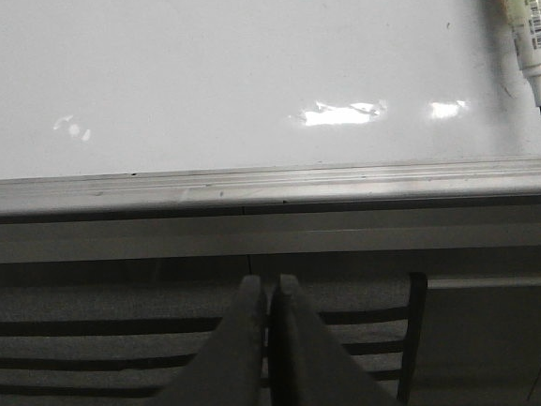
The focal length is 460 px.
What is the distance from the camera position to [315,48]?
24.3 cm

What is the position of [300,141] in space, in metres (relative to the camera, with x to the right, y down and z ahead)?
(0.016, -0.034, 0.250)

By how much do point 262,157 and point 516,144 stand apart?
13.4 cm

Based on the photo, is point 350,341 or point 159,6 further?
point 350,341

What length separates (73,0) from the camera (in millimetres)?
245

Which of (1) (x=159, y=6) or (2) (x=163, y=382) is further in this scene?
(2) (x=163, y=382)

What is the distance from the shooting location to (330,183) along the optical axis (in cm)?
25.0

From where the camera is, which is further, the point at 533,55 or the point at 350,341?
the point at 350,341

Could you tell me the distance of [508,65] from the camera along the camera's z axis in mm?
240

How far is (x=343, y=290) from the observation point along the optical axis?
1.128ft

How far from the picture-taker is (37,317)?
0.364 metres

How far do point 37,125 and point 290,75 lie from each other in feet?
0.465

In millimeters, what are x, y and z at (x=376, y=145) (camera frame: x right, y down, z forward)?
(57, -31, 249)

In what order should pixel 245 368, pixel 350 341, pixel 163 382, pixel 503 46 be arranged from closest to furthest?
pixel 245 368, pixel 503 46, pixel 350 341, pixel 163 382

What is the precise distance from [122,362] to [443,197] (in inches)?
11.46

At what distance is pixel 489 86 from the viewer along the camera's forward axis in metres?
0.242

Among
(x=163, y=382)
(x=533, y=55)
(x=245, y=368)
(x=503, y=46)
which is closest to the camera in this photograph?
(x=245, y=368)

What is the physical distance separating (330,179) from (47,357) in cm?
29.3

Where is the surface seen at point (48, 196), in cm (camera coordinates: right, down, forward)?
(-12.3, -0.4, 25.8)

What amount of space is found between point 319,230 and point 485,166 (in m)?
0.096

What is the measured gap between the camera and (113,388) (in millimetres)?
414

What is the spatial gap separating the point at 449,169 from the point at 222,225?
12.9cm

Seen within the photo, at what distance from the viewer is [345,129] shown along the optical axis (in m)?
0.248
